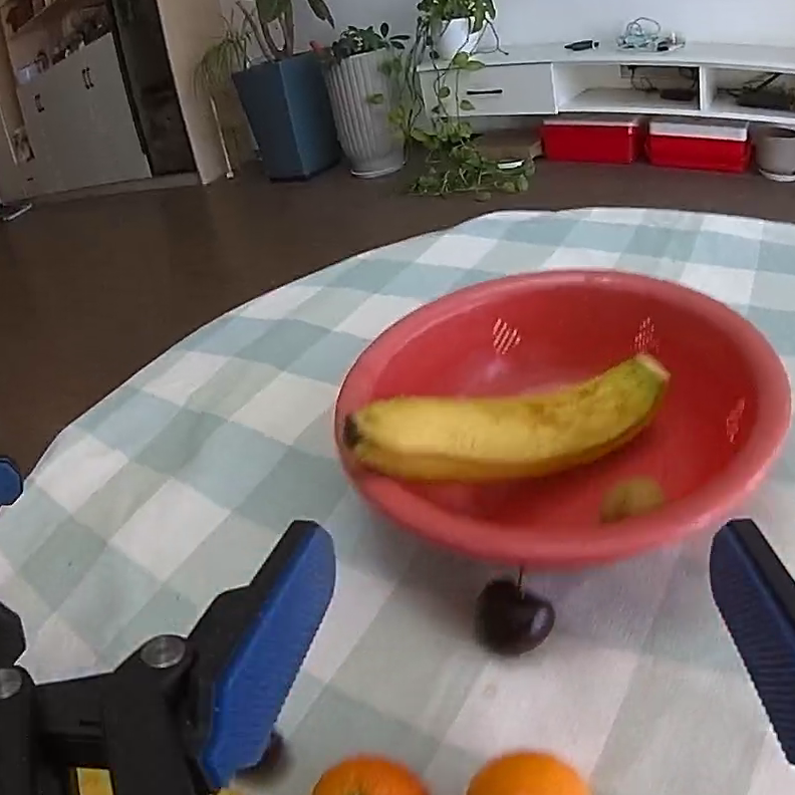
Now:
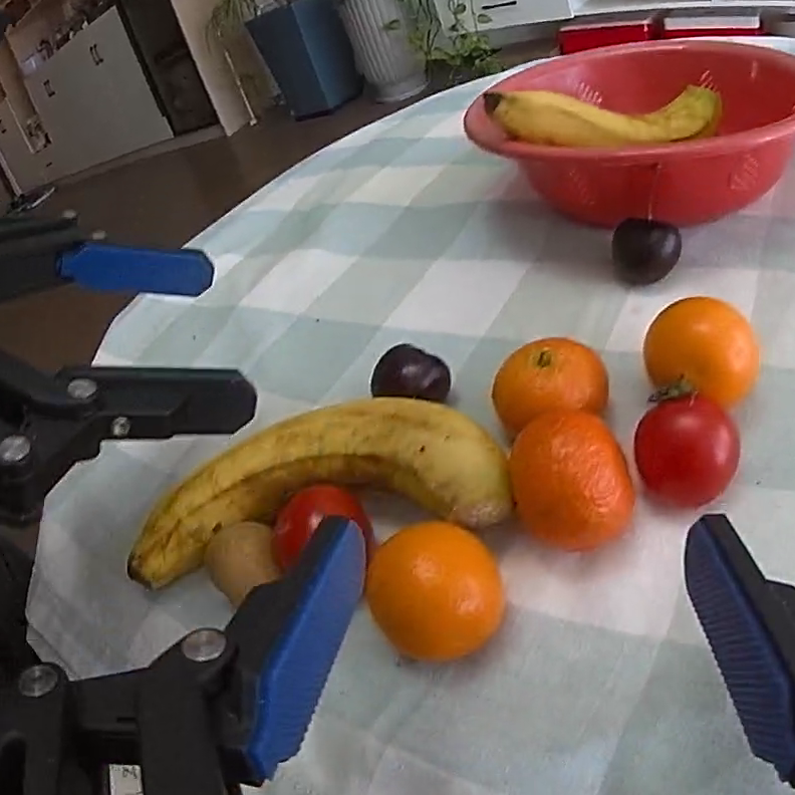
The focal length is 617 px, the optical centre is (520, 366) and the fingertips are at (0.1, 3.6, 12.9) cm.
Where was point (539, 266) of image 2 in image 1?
[403, 591]
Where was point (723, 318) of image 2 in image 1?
[552, 786]
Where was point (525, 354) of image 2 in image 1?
[343, 779]
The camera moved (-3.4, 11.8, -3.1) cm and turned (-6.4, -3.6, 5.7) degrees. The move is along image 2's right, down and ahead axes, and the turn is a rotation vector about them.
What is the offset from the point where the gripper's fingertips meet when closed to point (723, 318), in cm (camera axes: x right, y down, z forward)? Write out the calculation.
Same point in image 1: (552, 786)
Lens distortion: too large to triangulate
Depth by eye ≈ 18.5 cm
Right of the camera ≈ 6.3 cm
Down from the camera ≈ -1.5 cm
Offset = (right, down, depth) − fingertips = (6.3, -1.5, 18.5) − (0.1, 3.6, 12.9) = (6.2, -5.1, 5.6) cm
Would the fingertips close on that exact spot? no
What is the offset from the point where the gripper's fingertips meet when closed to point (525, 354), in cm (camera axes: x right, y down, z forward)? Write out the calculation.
Same point in image 1: (343, 779)
Lens distortion: too large to triangulate
Depth by eye ≈ 20.0 cm
Right of the camera = (x − centre x) × depth ÷ focal length = (525 − 520) × 20.0 ÷ 617 = 0.2 cm
Down from the camera = (y − centre y) × depth ÷ focal length = (354 − 366) × 20.0 ÷ 617 = -0.4 cm
Offset = (right, down, depth) − fingertips = (0.2, -0.4, 20.0) − (0.1, 3.6, 12.9) = (0.1, -4.0, 7.1) cm
Would the fingertips close on that exact spot? no
